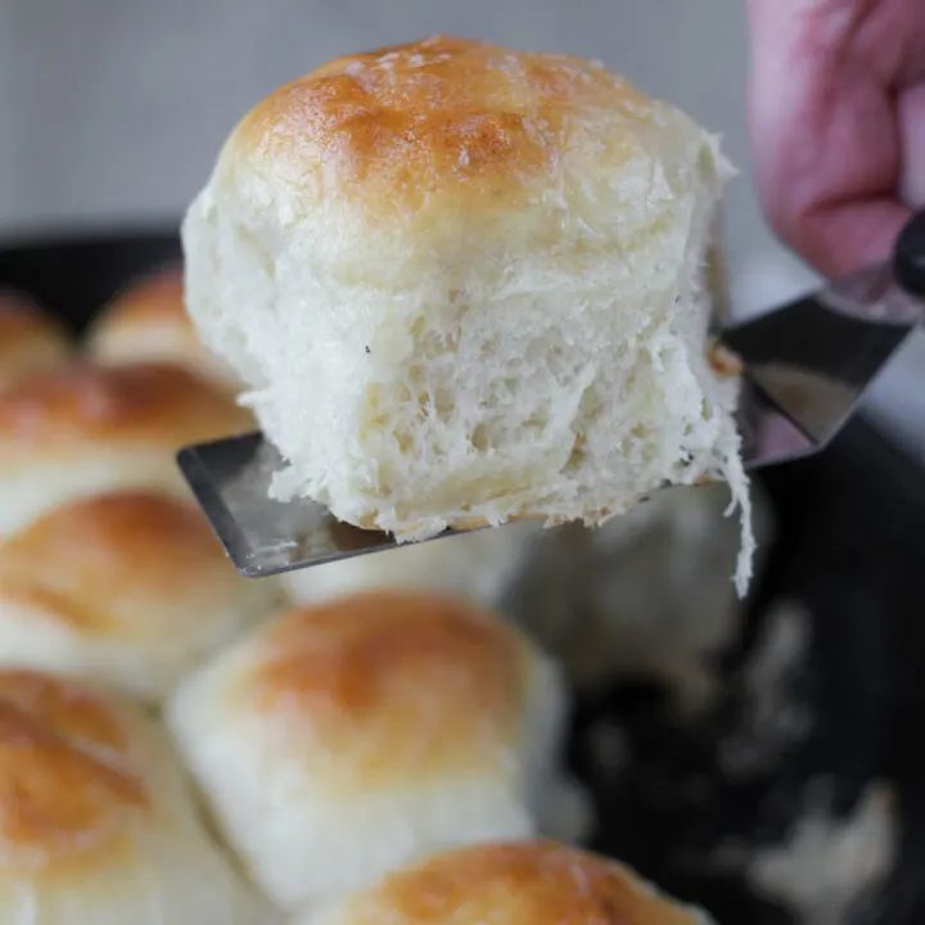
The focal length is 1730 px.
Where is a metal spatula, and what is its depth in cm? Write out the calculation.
Pixel: (774, 413)
Endpoints: (213, 526), (923, 315)
Size in the image = √((923 - 213)² + (526 - 315)²) = 741 px
True size ≈ 10.1 cm
Distance = focal length · true size / size in the image = 1730 · 10.1 / 741 = 23.6 cm
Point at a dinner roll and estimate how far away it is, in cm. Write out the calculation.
Pixel: (468, 290)
Endpoints: (210, 183), (734, 398)
Size in the image = √((734 - 210)² + (398 - 183)²) = 566 px
True size ≈ 6.8 cm
Distance = focal length · true size / size in the image = 1730 · 6.8 / 566 = 20.8 cm
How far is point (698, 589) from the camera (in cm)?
34.8
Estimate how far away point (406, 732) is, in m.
0.259
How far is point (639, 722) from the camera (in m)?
0.351
